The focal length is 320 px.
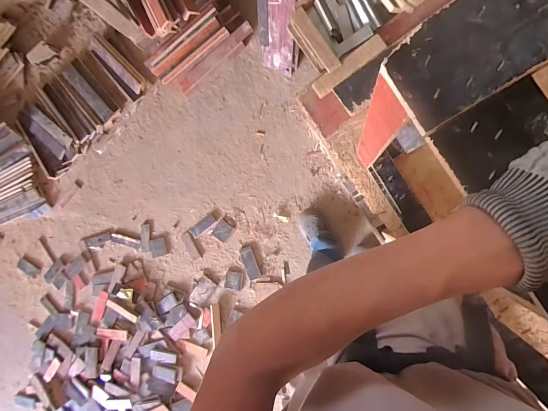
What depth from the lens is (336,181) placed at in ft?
4.729

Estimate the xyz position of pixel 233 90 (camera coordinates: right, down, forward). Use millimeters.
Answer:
(-199, -560, 1541)

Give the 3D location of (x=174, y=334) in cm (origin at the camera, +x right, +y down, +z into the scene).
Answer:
(-50.0, 64.7, 159.4)

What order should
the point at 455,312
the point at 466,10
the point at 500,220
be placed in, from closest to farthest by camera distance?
the point at 500,220 → the point at 466,10 → the point at 455,312

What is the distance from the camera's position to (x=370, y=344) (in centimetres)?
43.5

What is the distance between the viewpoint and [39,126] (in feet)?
5.306

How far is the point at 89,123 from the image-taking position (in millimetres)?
1602

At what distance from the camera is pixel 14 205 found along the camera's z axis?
151.7 cm

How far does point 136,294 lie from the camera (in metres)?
1.590

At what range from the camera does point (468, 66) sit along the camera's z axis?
25.6cm

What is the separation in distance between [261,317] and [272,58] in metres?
1.378

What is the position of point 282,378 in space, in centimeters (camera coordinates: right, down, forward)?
(0.7, 14.9, 27.4)

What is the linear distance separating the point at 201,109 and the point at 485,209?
150.6cm

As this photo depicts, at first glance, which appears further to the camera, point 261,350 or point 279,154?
point 279,154

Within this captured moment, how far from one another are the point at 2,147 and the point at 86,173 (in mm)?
381

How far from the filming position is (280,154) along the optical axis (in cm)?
150.7

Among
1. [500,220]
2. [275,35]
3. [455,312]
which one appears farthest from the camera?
[275,35]

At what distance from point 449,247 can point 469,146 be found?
0.092 m

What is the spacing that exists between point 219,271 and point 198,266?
0.111m

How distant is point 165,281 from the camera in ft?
5.270

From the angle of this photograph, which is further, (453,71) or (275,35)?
(275,35)

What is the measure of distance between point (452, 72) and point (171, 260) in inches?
61.18
